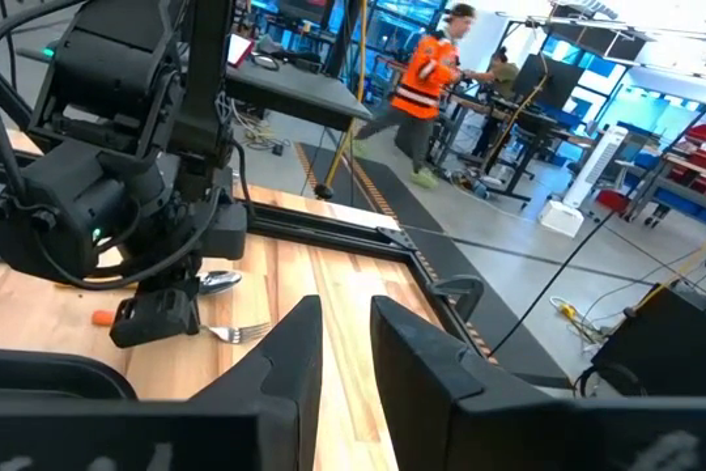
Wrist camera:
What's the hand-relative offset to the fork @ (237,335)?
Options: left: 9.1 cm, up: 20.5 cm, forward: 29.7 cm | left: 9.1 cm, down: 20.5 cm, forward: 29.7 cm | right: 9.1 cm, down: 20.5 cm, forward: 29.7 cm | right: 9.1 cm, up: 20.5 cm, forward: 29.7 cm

left: 9.1 cm, down: 20.5 cm, forward: 29.7 cm

